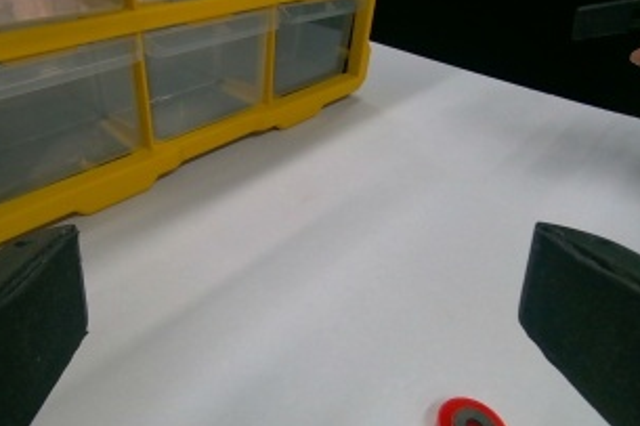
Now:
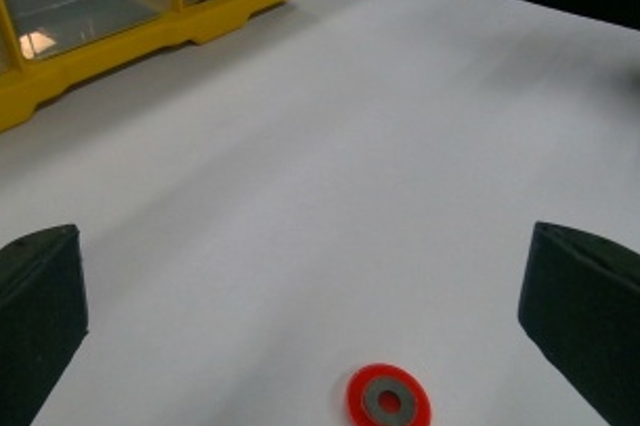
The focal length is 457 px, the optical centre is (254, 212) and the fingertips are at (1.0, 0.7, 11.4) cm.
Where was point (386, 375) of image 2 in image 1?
[469, 406]
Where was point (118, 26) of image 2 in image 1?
[221, 114]
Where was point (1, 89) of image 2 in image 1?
[136, 163]
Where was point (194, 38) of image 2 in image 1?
[278, 125]
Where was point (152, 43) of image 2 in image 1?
[245, 128]
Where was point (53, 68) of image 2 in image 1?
[173, 147]
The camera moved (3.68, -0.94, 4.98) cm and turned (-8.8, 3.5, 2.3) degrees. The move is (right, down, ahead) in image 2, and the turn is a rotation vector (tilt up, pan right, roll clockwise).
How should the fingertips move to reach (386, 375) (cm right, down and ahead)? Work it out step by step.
Match in image 1: (469, 406)
Lens distortion: small
Corrected for the turn = (469, 406) rotated by (8.8, -3.5, -2.3) degrees = (432, 316)
Parallax in y = 316 - 375 = -59 px
Pixels from centre = 316 - 212 = 104 px
Depth = (focal length · move down - pixels from centre · move ahead) / parallax = (457 · (-0.94) - 104 · 4.98) / (-59) = (-429.58 - 517.92) / (-59) = -947.5 / (-59) = 16.1 cm
Right of the camera = (x - centre x) · depth / focal length = (386 - 254) · 16.1 / 457 = 4.7 cm
Down from the camera = (y - centre y) · depth / focal length = (375 - 212) · 16.1 / 457 = 5.7 cm
From the fingertips = (right, down, depth) - fingertips = (4.7, 5.7, 16.1) - (1.0, 0.7, 11.4) = (3.7, 5.0, 4.7) cm
If I closed now, would that point be between the fingertips? no
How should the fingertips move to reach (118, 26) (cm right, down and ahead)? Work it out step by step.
Match in image 1: (221, 114)
Lens distortion: small
Corrected for the turn = (221, 114) rotated by (8.8, -3.5, -2.3) degrees = (185, 39)
Parallax in x = 185 - 118 = 67 px
Pixels from centre = 185 - 254 = -69 px
Depth = (focal length · move right - pixels from centre · move ahead) / parallax = (457 · 3.68 - (-69) · 4.98) / 67 = (1681.76 - (-343.62)) / 67 = 2025.38 / 67 = 30.2 cm
Right of the camera = (x - centre x) · depth / focal length = (118 - 254) · 30.2 / 457 = -9.0 cm
Down from the camera = (y - centre y) · depth / focal length = (26 - 212) · 30.2 / 457 = -12.3 cm
From the fingertips = (right, down, depth) - fingertips = (-9.0, -12.3, 30.2) - (1.0, 0.7, 11.4) = (-10.0, -13.0, 18.8) cm
If I closed now, would that point be between the fingertips? no
